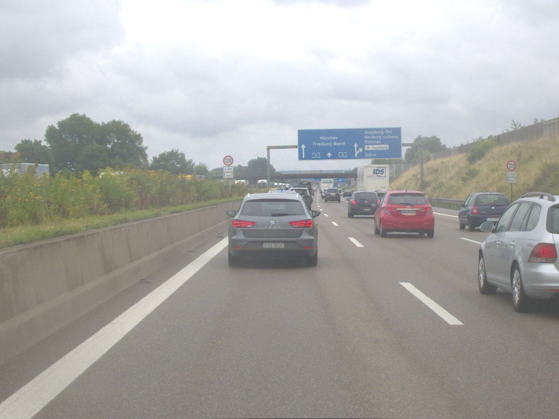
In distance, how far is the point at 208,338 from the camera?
39.8ft

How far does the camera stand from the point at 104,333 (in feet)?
40.5

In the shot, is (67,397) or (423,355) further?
(423,355)

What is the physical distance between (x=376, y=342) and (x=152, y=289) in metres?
6.56

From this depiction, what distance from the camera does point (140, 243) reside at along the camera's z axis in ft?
63.7

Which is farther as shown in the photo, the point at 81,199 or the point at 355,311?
the point at 81,199

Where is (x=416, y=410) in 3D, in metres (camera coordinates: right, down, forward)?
(0.95, 1.39, 8.31)

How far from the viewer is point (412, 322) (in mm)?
13641

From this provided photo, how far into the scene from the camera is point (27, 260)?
37.8 feet

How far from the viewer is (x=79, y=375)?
31.9ft

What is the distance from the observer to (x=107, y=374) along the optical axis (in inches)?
384

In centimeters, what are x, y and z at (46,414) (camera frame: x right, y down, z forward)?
(-157, 137, 809)

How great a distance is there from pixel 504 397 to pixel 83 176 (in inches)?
806

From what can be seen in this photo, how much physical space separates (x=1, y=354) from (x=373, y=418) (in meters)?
3.49

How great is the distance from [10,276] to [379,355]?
3402mm

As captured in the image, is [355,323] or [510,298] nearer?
[355,323]

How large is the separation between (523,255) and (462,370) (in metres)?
4.92

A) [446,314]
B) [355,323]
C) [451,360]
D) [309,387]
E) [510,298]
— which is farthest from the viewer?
[510,298]

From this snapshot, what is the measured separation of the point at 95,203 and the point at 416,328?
1444 cm

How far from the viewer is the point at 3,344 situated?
9.96 meters

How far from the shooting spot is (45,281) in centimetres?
1213

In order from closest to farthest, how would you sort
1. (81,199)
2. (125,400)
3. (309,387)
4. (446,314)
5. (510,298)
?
(125,400)
(309,387)
(446,314)
(510,298)
(81,199)

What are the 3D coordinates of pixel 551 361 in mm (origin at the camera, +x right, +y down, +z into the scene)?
(2426, 1354, 10664)
